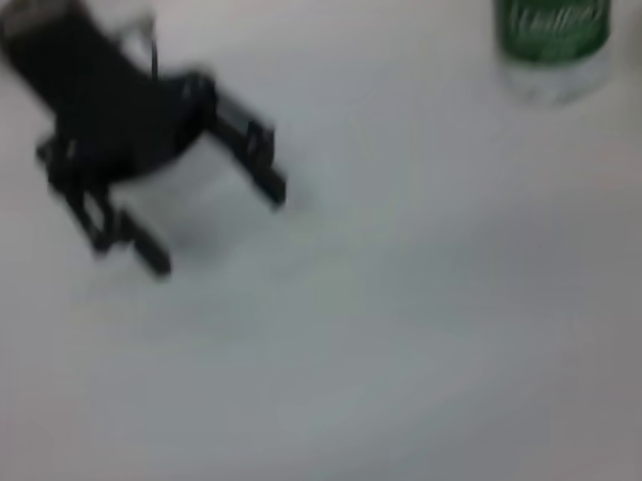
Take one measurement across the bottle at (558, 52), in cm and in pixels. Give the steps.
Physical size ≈ 6.2 cm
Endpoints: (499, 52), (609, 52)
Size in pixels = 609 - 499 = 110 px
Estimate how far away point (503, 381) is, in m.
0.339
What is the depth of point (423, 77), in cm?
47.0
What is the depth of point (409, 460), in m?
0.327
